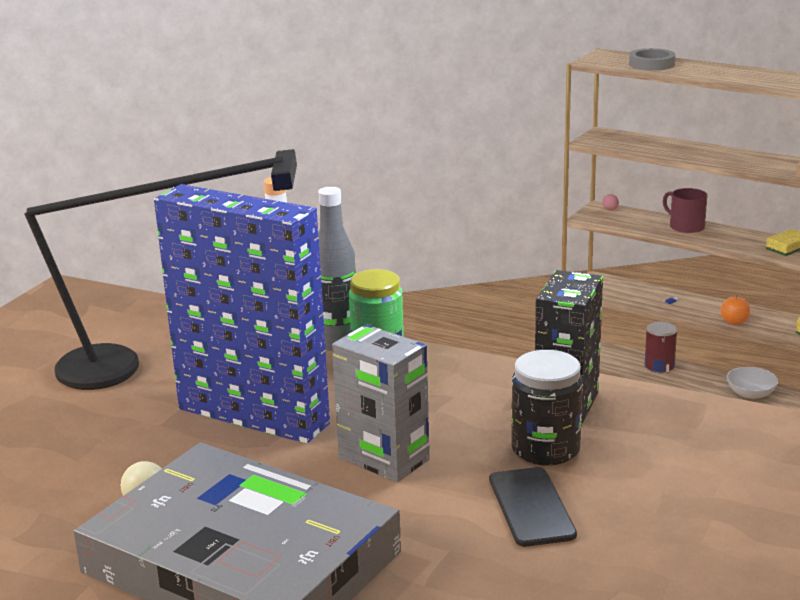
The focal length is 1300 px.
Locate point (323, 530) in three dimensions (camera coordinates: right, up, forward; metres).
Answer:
(-0.080, -0.240, 1.350)

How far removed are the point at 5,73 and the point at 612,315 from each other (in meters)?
1.910

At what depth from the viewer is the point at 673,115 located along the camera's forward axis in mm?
4114

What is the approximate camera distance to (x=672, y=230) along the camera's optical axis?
3.032m

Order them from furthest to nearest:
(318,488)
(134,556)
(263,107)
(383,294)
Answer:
(263,107) > (383,294) > (318,488) > (134,556)

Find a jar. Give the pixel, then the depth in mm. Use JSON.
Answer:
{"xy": [546, 407], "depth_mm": 1510}

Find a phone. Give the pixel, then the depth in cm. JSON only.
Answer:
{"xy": [532, 507], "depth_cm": 145.9}

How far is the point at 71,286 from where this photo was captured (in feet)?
6.784

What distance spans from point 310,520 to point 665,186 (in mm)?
3063

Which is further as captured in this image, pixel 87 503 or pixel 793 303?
pixel 793 303

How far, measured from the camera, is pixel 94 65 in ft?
11.999

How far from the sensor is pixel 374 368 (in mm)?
1481

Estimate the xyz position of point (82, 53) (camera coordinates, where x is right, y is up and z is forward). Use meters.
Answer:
(-0.891, 0.692, 3.636)

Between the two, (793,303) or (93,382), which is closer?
(93,382)

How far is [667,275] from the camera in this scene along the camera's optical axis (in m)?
4.220

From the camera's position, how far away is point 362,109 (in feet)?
12.737

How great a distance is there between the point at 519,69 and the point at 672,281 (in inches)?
33.71

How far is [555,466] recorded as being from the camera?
5.081ft

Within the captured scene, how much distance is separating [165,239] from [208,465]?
297mm
